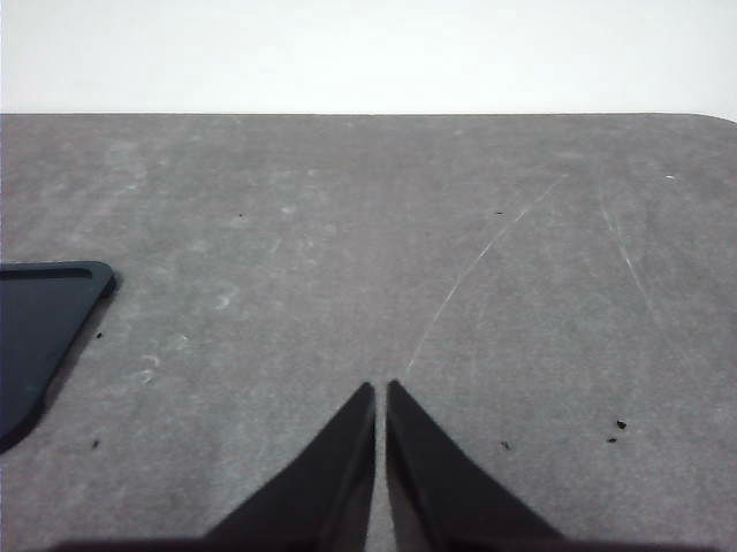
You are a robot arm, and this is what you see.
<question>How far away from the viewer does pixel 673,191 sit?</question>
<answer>49.4 cm</answer>
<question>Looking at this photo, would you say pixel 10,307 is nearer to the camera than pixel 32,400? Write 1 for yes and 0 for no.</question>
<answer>0</answer>
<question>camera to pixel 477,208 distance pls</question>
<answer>46.0 cm</answer>
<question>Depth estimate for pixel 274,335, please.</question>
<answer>31.4 cm</answer>
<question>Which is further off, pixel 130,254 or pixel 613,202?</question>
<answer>pixel 613,202</answer>
